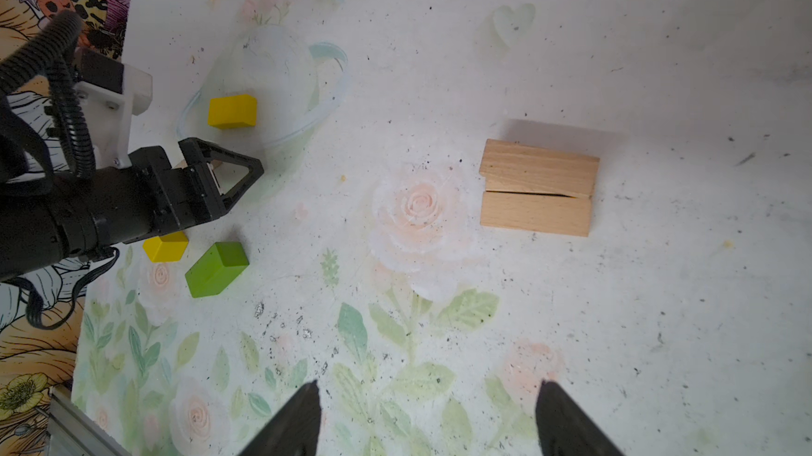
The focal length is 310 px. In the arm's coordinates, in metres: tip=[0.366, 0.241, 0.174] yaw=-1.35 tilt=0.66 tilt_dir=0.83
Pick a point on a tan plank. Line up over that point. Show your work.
Tan plank: pixel (528, 212)
Where the gripper would land: (510, 302)
Error right in the picture ≈ 0.016 m
Error up in the picture ≈ 0.064 m
Picture right, in the arm's axes = (cos(yaw), sin(yaw)) = (cos(-1.35), sin(-1.35)) = (0.219, -0.976)
Picture up, in the arm's axes = (-sin(yaw), cos(yaw)) = (0.976, 0.219)
Move = error right × picture right + error up × picture up = 0.016 × (0.219, -0.976) + 0.064 × (0.976, 0.219) = (0.066, -0.002) m
Target = tip + move = (0.366, 0.241) + (0.066, -0.002) = (0.432, 0.239) m
Distance to move = √(0.066² + (-0.002)²) = 0.066 m
Lined up before the move (within 0.02 m)? 0.066 ≥ 0.02, so no
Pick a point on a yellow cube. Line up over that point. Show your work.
Yellow cube: pixel (231, 111)
Where the gripper would land: (510, 302)
Error right in the picture ≈ -0.303 m
Error up in the picture ≈ 0.182 m
Picture right, in the arm's axes = (cos(yaw), sin(yaw)) = (cos(-1.35), sin(-1.35)) = (0.219, -0.976)
Picture up, in the arm's axes = (-sin(yaw), cos(yaw)) = (0.976, 0.219)
Move = error right × picture right + error up × picture up = -0.303 × (0.219, -0.976) + 0.182 × (0.976, 0.219) = (0.111, 0.336) m
Target = tip + move = (0.366, 0.241) + (0.111, 0.336) = (0.477, 0.577) m
Distance to move = √(0.111² + 0.336²) = 0.354 m
Lined up before the move (within 0.02 m)? 0.354 ≥ 0.02, so no
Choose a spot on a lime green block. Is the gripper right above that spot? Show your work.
Lime green block: pixel (221, 262)
Where the gripper would land: (510, 302)
Error right in the picture ≈ -0.289 m
Error up in the picture ≈ 0.024 m
Picture right, in the arm's axes = (cos(yaw), sin(yaw)) = (cos(-1.35), sin(-1.35)) = (0.219, -0.976)
Picture up, in the arm's axes = (-sin(yaw), cos(yaw)) = (0.976, 0.219)
Move = error right × picture right + error up × picture up = -0.289 × (0.219, -0.976) + 0.024 × (0.976, 0.219) = (-0.040, 0.287) m
Target = tip + move = (0.366, 0.241) + (-0.040, 0.287) = (0.326, 0.528) m
Distance to move = √((-0.040)² + 0.287²) = 0.290 m
Lined up (within 0.02 m)? 0.290 ≥ 0.02, so no
